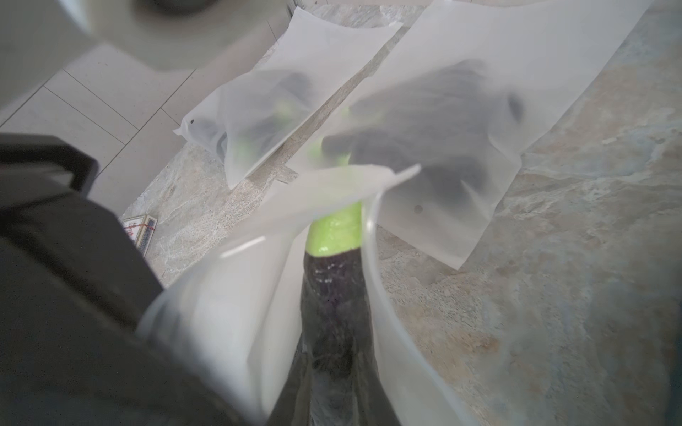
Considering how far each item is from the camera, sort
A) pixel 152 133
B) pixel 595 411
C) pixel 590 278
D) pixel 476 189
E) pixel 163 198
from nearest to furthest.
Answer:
pixel 595 411, pixel 590 278, pixel 476 189, pixel 163 198, pixel 152 133

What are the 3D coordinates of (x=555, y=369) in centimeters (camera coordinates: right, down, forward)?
(16.3, 9.7, 17.3)

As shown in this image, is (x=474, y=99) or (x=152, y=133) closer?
(x=474, y=99)

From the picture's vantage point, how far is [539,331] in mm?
183

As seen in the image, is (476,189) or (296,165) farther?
(296,165)

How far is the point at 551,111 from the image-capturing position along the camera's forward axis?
0.808 feet

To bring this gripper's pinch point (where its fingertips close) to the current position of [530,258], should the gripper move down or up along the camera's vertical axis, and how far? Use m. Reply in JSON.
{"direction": "up", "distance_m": 0.025}

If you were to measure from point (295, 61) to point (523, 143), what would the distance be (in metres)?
0.392

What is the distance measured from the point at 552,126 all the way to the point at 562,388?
0.221 m

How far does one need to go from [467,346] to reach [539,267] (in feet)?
0.285

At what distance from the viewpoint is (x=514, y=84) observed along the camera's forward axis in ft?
0.893

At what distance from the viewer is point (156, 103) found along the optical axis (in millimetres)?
485

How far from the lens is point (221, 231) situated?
0.350 m

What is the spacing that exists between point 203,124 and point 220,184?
10.0 centimetres

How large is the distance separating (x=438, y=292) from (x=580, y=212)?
0.444 ft

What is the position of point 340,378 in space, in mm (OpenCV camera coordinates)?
(3, 44, 75)

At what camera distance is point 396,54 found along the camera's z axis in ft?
1.191

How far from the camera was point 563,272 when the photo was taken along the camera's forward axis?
0.193 m

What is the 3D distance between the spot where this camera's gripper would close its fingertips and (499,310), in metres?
0.174

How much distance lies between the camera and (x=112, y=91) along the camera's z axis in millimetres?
433

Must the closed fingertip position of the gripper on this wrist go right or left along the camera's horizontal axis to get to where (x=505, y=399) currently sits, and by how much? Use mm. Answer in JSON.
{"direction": "right", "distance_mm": 128}

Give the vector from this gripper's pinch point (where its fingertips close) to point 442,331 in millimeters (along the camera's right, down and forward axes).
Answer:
(96, 34, 111)

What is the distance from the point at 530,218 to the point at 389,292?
141 millimetres

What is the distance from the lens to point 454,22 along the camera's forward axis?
345 mm

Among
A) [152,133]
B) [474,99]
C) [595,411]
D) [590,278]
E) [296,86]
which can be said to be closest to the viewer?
[595,411]

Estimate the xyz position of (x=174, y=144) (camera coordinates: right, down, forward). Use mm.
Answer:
(-351, -171, 538)

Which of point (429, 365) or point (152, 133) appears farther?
point (152, 133)
